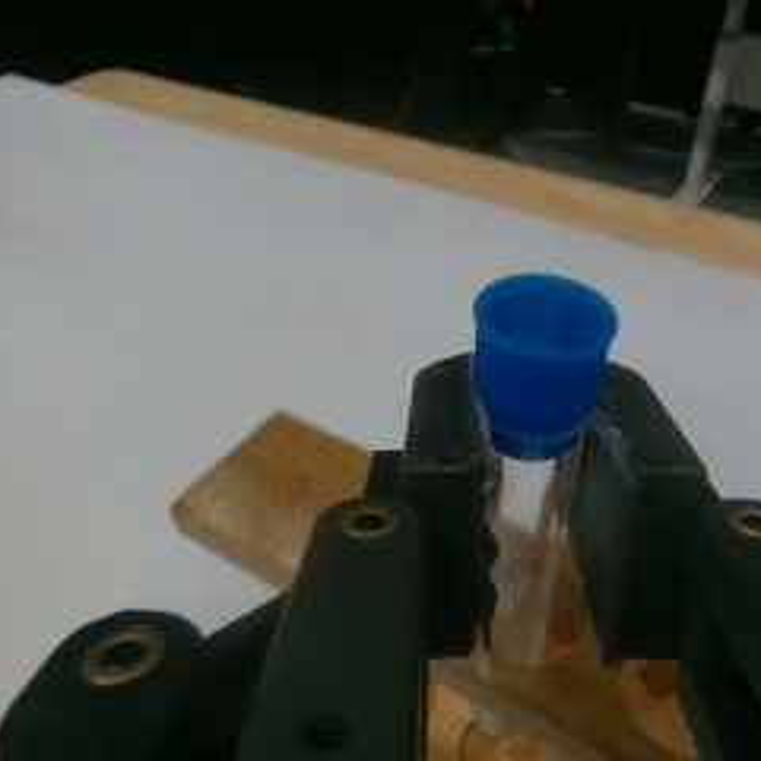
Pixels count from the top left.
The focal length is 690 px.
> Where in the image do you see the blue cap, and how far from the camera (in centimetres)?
(543, 359), 6.6 centimeters
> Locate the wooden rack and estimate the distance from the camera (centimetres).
(261, 489), 14.7 centimeters
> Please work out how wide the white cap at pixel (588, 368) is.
I can't answer that: there isn't a white cap in the photo.
